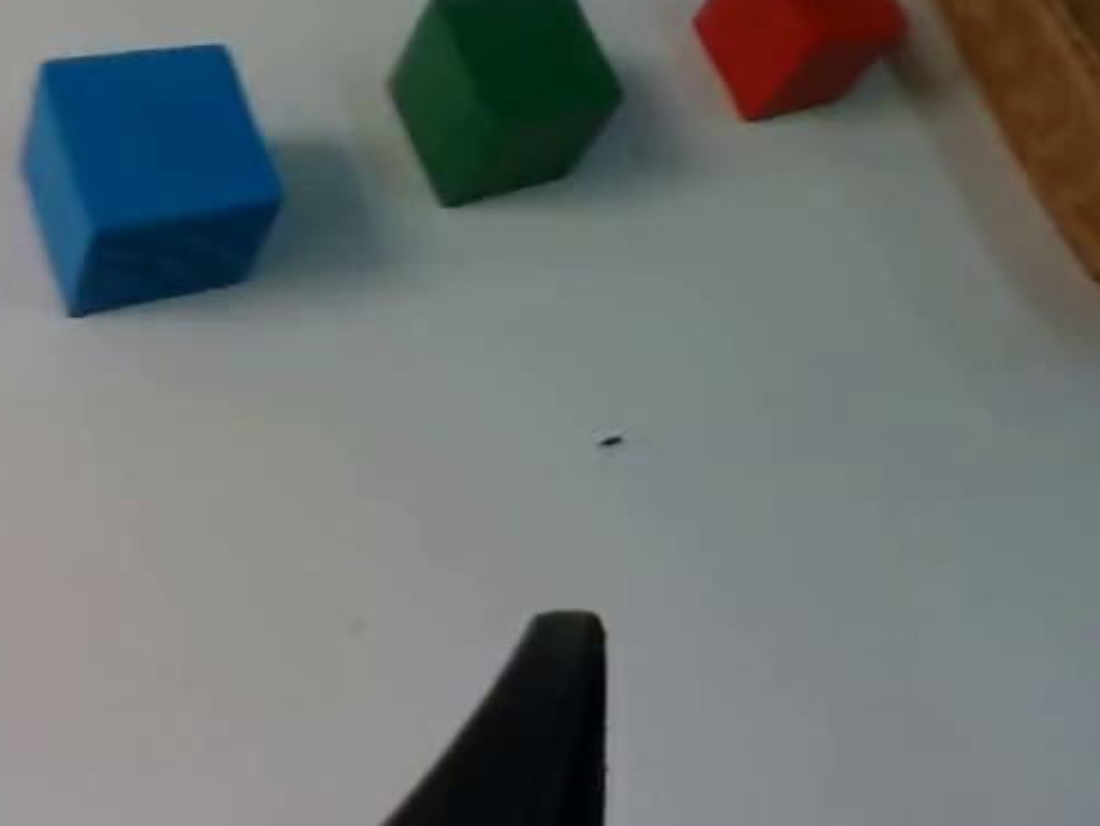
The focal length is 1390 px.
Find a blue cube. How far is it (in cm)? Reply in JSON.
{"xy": [153, 178], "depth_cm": 36.6}
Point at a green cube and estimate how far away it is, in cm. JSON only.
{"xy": [506, 87], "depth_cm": 42.9}
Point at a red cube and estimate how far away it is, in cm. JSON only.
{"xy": [804, 14], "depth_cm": 50.2}
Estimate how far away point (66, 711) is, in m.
0.341
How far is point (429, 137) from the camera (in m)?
0.457
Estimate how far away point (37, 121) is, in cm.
37.8
